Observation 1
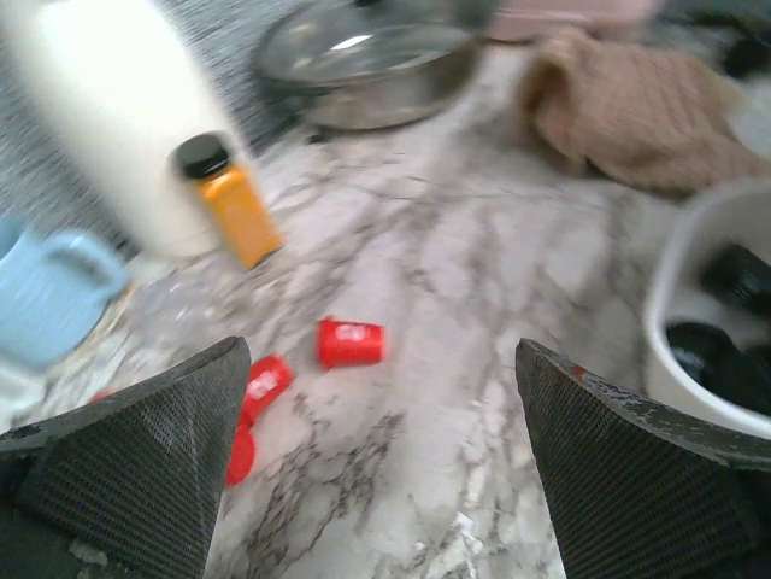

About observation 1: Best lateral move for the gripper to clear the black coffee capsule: left.
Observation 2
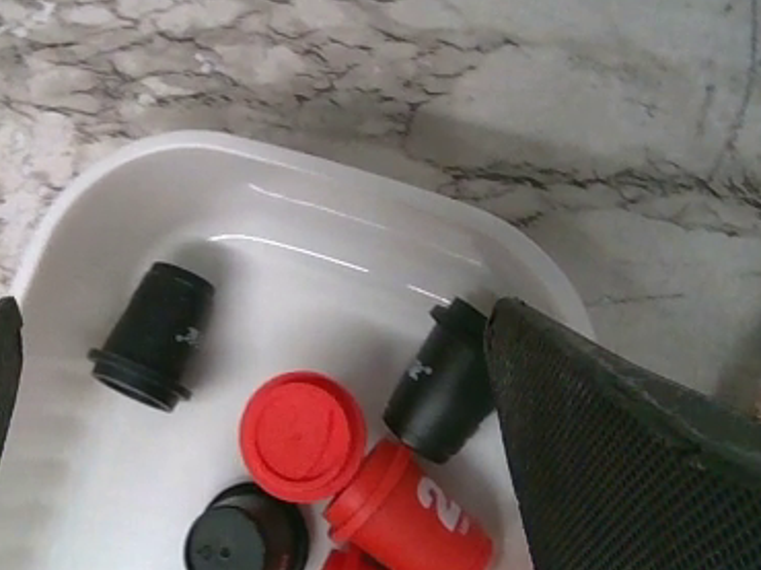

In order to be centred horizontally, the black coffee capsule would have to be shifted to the right.
